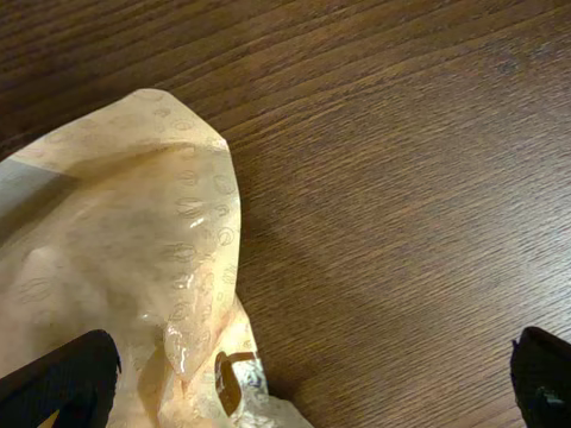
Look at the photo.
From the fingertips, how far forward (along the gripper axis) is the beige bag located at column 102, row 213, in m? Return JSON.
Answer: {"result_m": 0.023}
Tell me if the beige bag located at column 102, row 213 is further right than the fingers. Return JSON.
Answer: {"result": false}
